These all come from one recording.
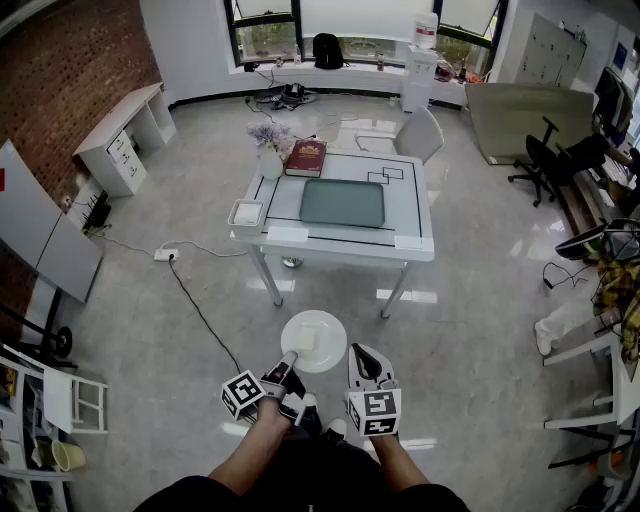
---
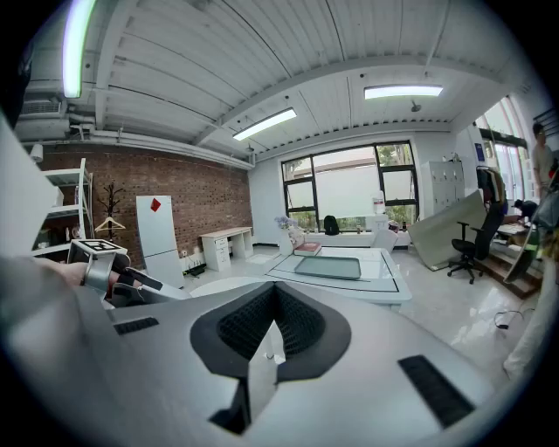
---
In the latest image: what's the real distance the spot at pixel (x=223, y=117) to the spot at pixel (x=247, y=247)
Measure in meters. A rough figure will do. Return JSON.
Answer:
{"estimate_m": 3.0}
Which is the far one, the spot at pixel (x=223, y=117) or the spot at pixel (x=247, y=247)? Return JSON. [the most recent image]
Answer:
{"estimate": "spot at pixel (x=247, y=247)"}
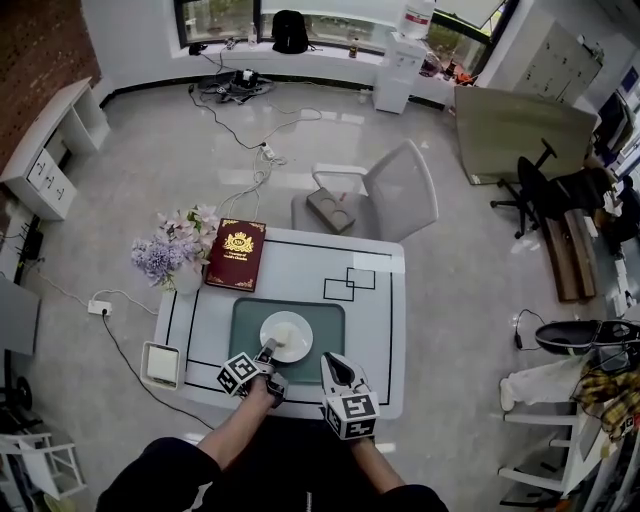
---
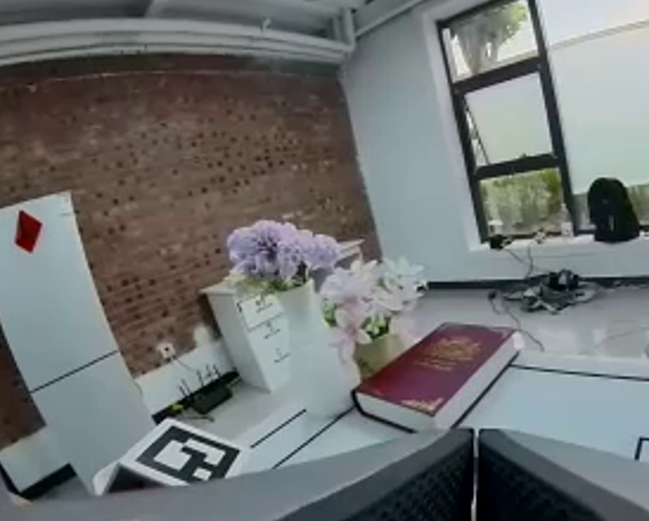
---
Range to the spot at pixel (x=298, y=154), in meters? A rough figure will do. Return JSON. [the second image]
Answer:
{"estimate_m": 3.4}
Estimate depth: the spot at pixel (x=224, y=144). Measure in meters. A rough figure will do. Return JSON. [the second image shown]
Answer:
{"estimate_m": 3.0}
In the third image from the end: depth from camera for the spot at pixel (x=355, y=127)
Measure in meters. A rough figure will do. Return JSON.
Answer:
{"estimate_m": 2.5}
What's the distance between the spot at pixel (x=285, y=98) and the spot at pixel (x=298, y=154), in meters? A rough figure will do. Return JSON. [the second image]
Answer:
{"estimate_m": 1.8}
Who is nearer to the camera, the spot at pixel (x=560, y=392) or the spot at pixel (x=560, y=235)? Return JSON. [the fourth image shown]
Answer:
{"estimate": "spot at pixel (x=560, y=392)"}
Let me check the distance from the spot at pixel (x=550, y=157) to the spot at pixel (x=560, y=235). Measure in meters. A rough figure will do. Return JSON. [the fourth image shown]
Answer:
{"estimate_m": 0.7}
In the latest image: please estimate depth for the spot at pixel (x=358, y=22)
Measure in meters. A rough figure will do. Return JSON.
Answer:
{"estimate_m": 3.3}
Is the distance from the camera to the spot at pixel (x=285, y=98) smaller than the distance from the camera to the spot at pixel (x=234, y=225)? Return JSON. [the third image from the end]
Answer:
{"estimate": true}
